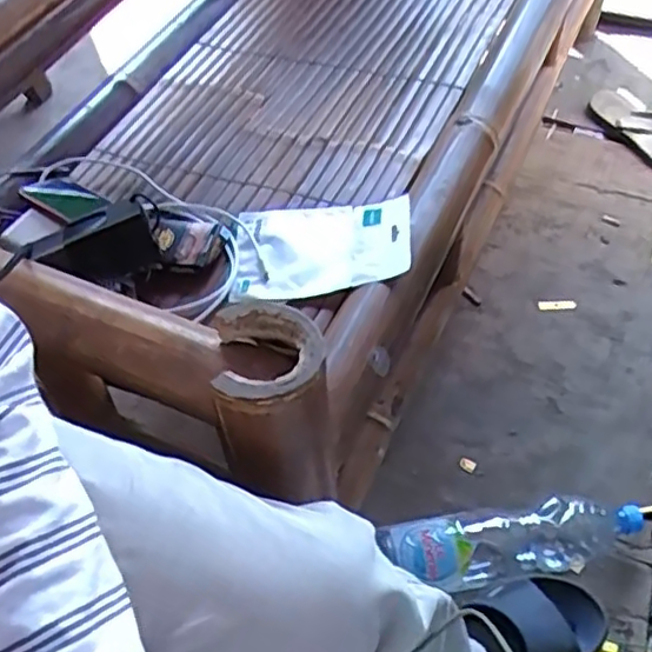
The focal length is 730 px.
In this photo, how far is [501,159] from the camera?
1129 millimetres

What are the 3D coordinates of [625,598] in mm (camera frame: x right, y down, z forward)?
(358, 326, 871)

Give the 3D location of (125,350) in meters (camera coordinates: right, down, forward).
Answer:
(-0.144, 0.017, 0.520)

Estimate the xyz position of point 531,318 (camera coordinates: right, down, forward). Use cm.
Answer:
(31.3, -1.2, 111.5)

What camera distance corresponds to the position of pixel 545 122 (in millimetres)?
1460

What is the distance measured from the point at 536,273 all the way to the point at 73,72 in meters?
1.075

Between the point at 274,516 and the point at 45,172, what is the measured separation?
0.624 m

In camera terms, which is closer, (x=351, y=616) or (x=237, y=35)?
(x=351, y=616)

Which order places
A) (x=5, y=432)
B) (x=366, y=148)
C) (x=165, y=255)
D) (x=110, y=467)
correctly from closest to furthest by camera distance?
1. (x=5, y=432)
2. (x=110, y=467)
3. (x=165, y=255)
4. (x=366, y=148)

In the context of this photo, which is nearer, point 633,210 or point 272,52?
point 272,52

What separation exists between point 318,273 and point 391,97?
1.102 feet

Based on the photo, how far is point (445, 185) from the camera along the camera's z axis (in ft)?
2.672

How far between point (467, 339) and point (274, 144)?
428 millimetres

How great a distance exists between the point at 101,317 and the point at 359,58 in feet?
2.207

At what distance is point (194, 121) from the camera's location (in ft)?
3.212

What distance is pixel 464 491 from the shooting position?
0.966 meters

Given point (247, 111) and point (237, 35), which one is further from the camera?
point (237, 35)

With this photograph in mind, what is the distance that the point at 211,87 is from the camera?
39.93 inches

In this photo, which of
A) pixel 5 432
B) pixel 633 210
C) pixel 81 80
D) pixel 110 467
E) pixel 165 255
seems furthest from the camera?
pixel 81 80

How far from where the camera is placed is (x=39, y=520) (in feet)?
1.076

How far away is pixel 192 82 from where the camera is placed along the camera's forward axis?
101.7cm

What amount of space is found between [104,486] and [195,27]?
3.068 feet

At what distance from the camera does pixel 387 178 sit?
2.850ft
